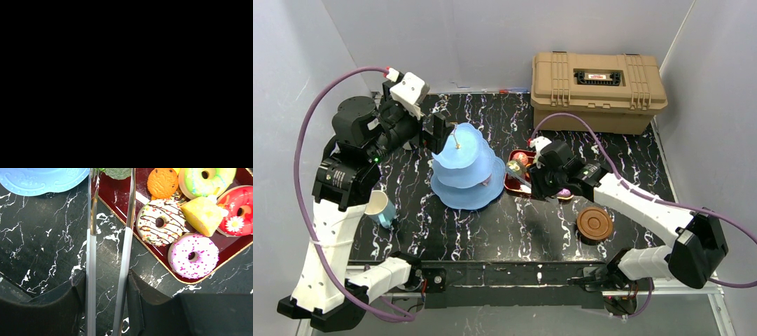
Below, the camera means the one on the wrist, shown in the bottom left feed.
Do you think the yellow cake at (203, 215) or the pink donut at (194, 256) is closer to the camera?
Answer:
the yellow cake
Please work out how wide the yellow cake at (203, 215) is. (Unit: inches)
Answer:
1.6 in
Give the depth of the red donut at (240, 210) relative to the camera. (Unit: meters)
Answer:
0.218 m
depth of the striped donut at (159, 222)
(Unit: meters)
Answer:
0.237 m
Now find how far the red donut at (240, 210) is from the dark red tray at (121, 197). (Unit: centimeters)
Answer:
17.6 cm
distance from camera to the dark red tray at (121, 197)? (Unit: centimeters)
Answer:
24.4 cm
